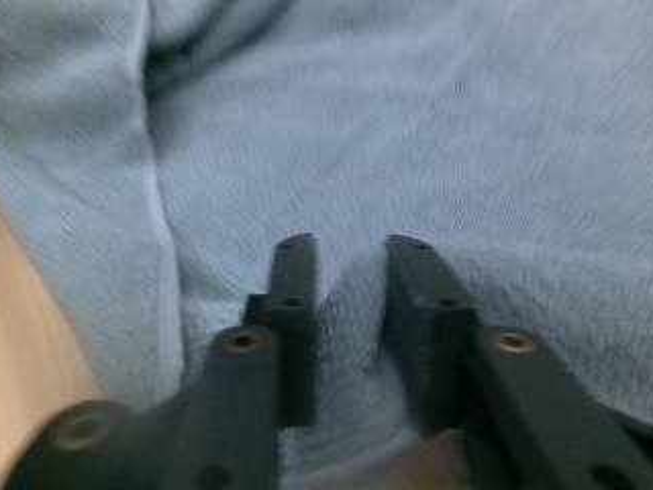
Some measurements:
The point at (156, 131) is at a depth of 23 centimeters.
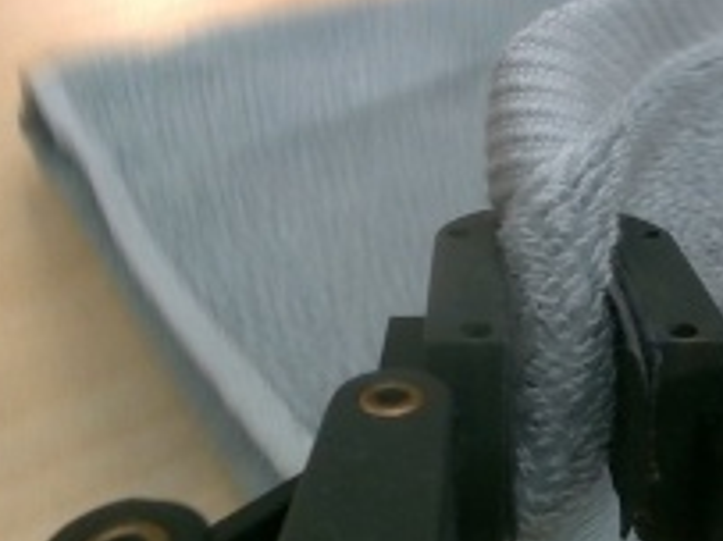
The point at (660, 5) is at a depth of 13 centimeters.
